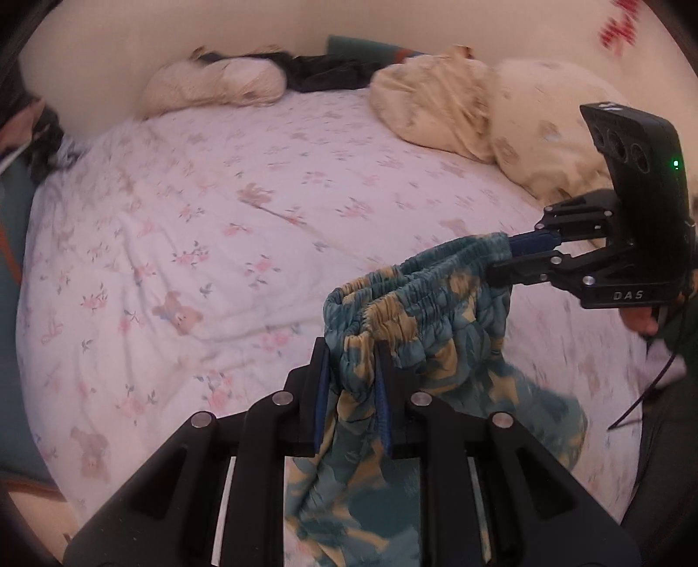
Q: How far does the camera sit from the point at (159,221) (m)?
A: 0.344 meters.
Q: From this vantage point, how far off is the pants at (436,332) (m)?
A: 0.159 meters.
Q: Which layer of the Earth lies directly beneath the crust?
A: The mantle
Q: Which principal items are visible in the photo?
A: Bed, bundled bedding, patterned garment, two grippers
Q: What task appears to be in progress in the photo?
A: Handling a garment by its elastic waistband
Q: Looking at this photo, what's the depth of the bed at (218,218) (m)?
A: 0.363 meters.
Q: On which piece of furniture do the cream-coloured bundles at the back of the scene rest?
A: Bed
